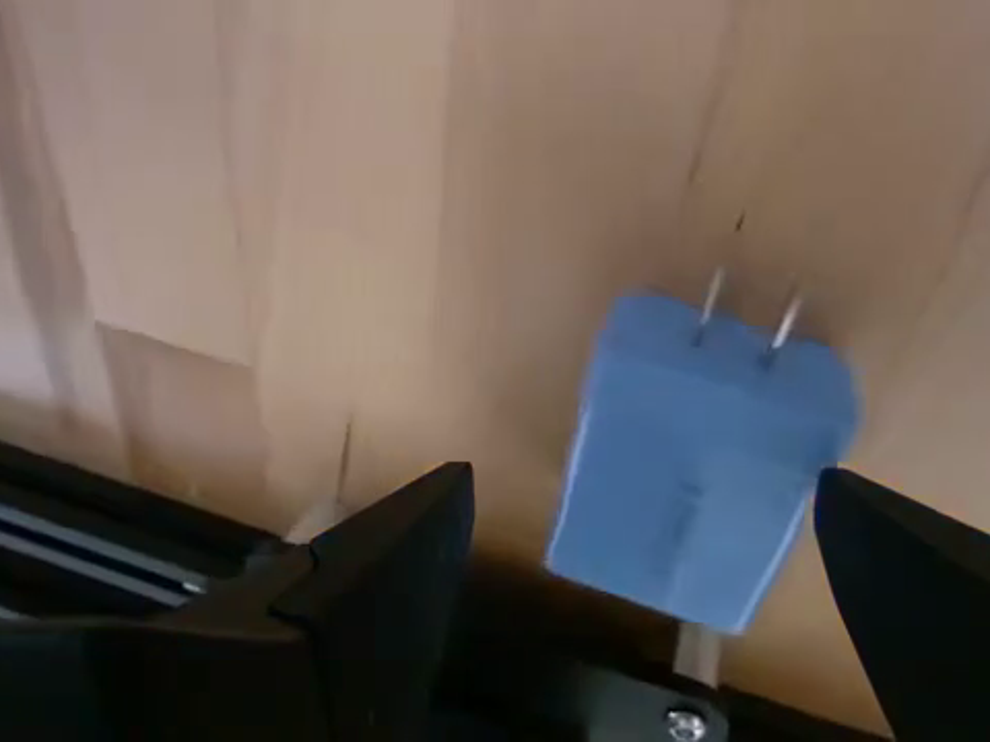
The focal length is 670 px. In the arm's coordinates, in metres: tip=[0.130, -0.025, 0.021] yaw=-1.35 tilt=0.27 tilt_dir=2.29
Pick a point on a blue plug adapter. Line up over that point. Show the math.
Blue plug adapter: at (702, 458)
Going straight down, the gripper lands at: (649, 465)
Gap right in the picture ≈ 0.009 m
Gap up in the picture ≈ 0.003 m
Picture right, in the arm's axes = (cos(yaw), sin(yaw)) = (cos(-1.35), sin(-1.35)) = (0.219, -0.976)
Picture up, in the arm's axes = (-sin(yaw), cos(yaw)) = (0.976, 0.219)
Move = gap right × picture right + gap up × picture up = 0.009 × (0.219, -0.976) + 0.003 × (0.976, 0.219) = (0.005, -0.008) m
New position = tip + move = (0.130, -0.025) + (0.005, -0.008) = (0.135, -0.033) m
Length of the move = √(0.005² + (-0.008)²) = 0.009 m
Lined up to begin with (within 0.02 m)? 0.009 < 0.02, so yes
